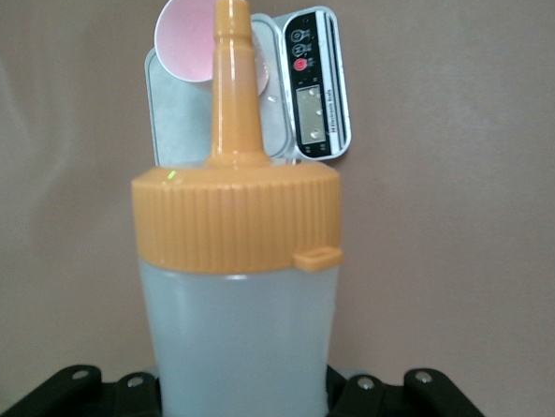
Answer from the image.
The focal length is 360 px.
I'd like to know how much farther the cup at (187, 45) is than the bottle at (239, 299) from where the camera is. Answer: Roughly 0.192 m.
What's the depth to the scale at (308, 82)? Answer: Roughly 0.348 m from the viewpoint.
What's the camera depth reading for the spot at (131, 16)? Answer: Somewhere near 0.439 m.
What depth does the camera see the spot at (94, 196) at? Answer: 0.444 m, roughly.
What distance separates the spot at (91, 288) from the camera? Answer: Somewhere near 0.442 m.
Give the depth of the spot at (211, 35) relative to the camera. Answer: The camera is 0.273 m from the spot at (211, 35).
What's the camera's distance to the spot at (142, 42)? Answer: About 0.432 m.
